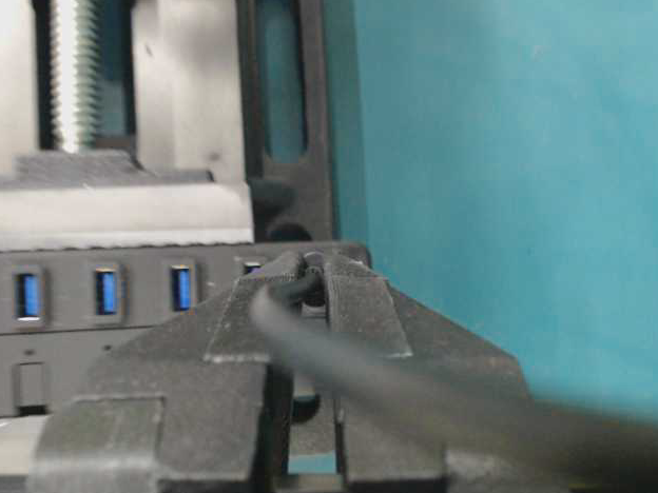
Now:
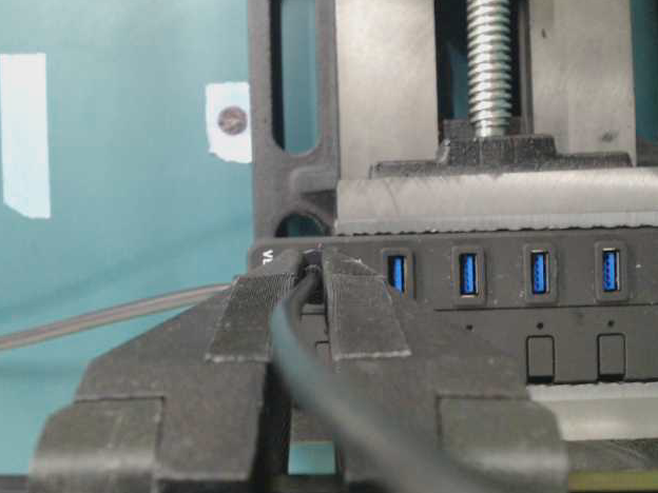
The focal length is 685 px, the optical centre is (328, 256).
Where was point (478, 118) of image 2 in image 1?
[61, 134]
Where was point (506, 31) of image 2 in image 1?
[93, 45]
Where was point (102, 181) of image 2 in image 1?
out of view
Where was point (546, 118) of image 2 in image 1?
[151, 136]
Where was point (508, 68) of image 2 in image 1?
[95, 83]
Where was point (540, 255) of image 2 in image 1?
[107, 274]
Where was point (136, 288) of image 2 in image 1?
out of view
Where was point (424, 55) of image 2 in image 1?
[21, 68]
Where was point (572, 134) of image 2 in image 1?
[178, 152]
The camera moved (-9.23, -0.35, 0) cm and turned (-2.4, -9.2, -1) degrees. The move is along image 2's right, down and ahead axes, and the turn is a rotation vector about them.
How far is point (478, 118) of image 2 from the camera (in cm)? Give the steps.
Same point in image 1: (61, 134)
Lens distortion: small
Corrected for the turn = (61, 134) rotated by (2.4, 9.2, 1) degrees = (182, 107)
Disparity in x = 182 − 478 = -296 px
Pixels from centre = 182 − 328 = -146 px
Depth = (focal length × move right − pixels from centre × move ahead) ÷ disparity = (685 × (-9.23) − (-146) × 0) ÷ (-296) = (-6322.55 − 0) ÷ (-296) = -6322.55 ÷ (-296) = 21.4 cm
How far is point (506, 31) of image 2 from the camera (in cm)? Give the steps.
Same point in image 1: (93, 45)
Lens distortion: small
Corrected for the turn = (93, 45) rotated by (2.4, 9.2, 1) degrees = (212, 19)
Disparity in x = 212 − 506 = -294 px
Pixels from centre = 212 − 328 = -116 px
Depth = (focal length × move right − pixels from centre × move ahead) ÷ disparity = (685 × (-9.23) − (-116) × 0) ÷ (-294) = (-6322.55 − 0) ÷ (-294) = -6322.55 ÷ (-294) = 21.5 cm
